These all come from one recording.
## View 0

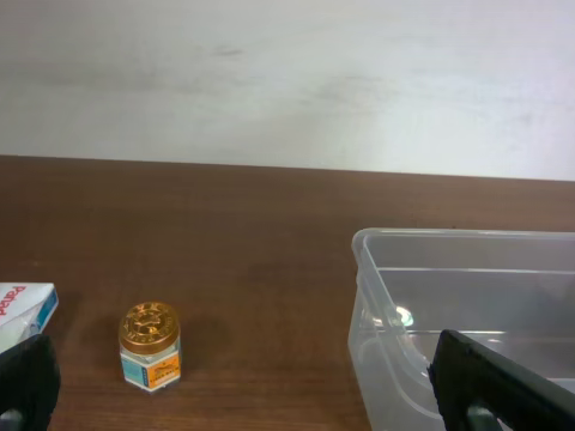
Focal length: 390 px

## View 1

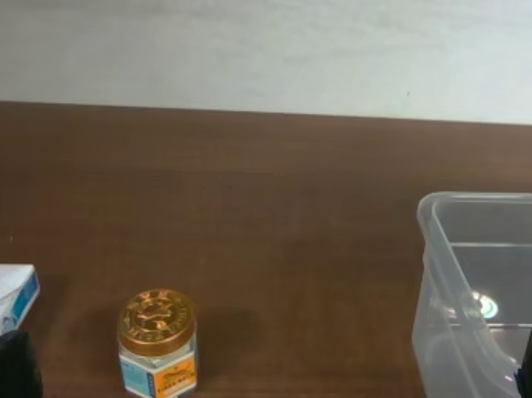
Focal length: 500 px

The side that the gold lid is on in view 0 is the left.
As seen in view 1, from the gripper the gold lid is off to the left.
